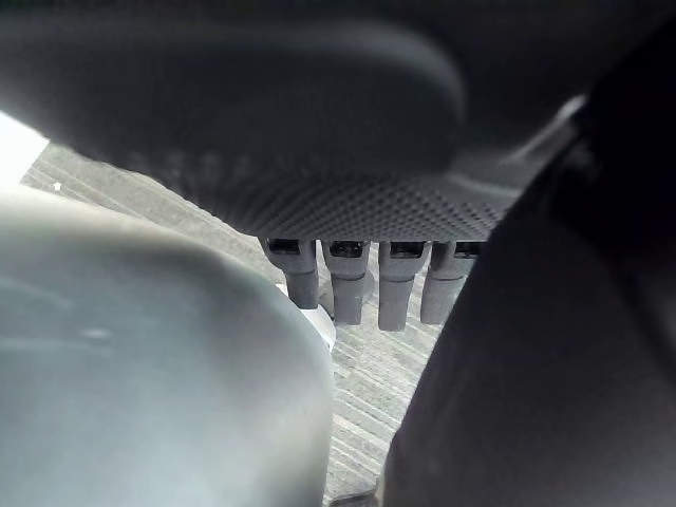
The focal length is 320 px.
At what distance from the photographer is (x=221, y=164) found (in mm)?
63

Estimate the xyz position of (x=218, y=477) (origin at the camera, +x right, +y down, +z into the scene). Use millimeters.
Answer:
(-45, 70, 106)

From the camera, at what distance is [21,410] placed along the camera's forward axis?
0.093 metres

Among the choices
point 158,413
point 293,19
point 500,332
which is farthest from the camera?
point 158,413

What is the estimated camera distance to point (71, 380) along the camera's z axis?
10.2 cm

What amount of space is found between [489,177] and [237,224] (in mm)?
61

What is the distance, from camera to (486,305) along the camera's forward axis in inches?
2.64

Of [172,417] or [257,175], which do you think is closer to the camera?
[257,175]

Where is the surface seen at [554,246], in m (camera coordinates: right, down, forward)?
(0.036, -0.004, 0.057)

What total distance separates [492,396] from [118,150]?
0.279 ft

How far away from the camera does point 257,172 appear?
0.064m

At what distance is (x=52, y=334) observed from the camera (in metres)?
0.111

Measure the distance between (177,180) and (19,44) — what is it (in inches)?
1.16

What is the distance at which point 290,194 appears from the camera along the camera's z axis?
0.070m

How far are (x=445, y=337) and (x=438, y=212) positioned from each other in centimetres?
3.0

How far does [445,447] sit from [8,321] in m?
0.151

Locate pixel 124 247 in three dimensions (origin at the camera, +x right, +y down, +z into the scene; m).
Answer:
(-0.098, -0.008, 0.136)

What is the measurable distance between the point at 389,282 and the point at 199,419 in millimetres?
83

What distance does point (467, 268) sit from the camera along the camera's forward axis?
0.115 m

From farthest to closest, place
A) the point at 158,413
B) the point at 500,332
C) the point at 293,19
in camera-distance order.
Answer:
the point at 158,413 > the point at 500,332 > the point at 293,19

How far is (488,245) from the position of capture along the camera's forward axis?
2.83 inches

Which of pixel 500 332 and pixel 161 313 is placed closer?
pixel 500 332
